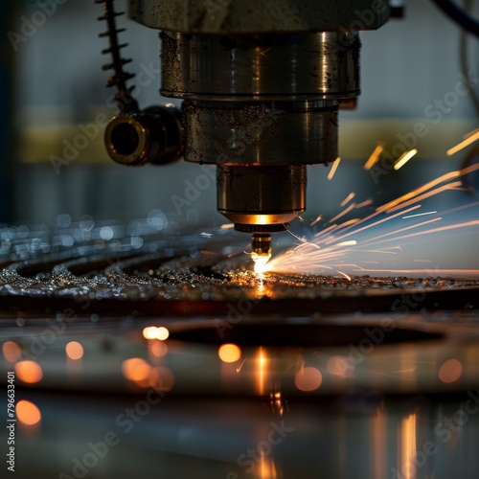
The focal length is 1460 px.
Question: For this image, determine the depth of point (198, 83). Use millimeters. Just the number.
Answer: 674

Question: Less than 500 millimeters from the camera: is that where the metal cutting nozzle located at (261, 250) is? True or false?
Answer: False.

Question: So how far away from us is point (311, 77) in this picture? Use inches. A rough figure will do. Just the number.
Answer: 26

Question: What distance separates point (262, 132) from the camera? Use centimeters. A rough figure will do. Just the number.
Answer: 68

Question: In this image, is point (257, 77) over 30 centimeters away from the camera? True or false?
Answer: True.

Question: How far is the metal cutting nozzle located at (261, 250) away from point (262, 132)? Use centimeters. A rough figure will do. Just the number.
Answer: 9

